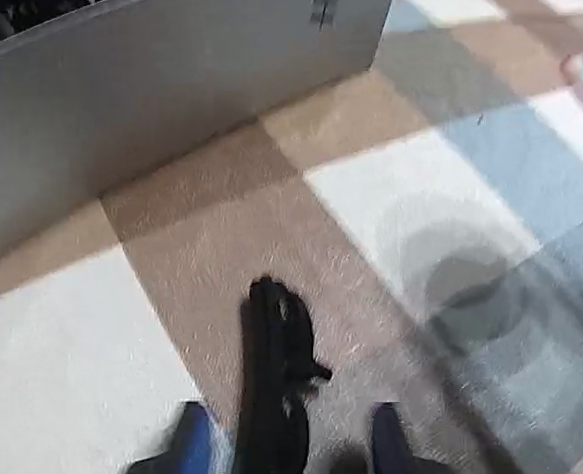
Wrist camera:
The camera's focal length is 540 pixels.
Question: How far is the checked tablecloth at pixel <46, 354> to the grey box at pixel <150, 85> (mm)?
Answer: 78

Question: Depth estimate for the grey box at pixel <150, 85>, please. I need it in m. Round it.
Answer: 0.14

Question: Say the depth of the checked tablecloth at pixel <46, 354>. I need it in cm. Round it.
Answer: 13

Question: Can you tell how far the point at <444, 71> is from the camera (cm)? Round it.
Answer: 23

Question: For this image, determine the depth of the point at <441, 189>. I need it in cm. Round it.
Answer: 18

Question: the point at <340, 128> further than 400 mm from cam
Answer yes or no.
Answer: no

